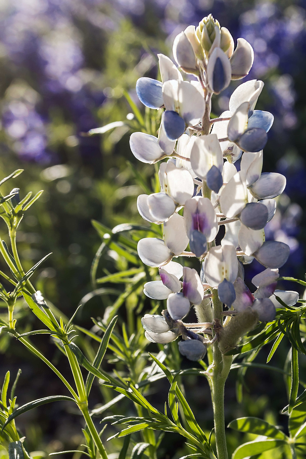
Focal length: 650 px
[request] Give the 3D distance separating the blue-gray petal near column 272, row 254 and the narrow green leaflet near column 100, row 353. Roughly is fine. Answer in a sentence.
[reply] The straight-line distance between the blue-gray petal near column 272, row 254 and the narrow green leaflet near column 100, row 353 is 75 mm.
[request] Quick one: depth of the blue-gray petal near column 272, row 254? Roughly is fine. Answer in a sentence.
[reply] The blue-gray petal near column 272, row 254 appears at a camera distance of 232 mm.
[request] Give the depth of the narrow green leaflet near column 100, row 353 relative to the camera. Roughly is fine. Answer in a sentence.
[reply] The distance between the lens and the narrow green leaflet near column 100, row 353 is 246 mm.
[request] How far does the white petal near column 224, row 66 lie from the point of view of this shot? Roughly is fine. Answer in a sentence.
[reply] From the viewpoint of this photo, the white petal near column 224, row 66 is 224 mm away.
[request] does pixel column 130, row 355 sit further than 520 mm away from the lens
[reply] No.
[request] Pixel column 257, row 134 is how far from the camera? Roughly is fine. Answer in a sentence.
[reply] The camera sees pixel column 257, row 134 at a depth of 221 mm.
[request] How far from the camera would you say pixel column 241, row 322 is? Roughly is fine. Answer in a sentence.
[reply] In camera coordinates, pixel column 241, row 322 has a depth of 218 mm.
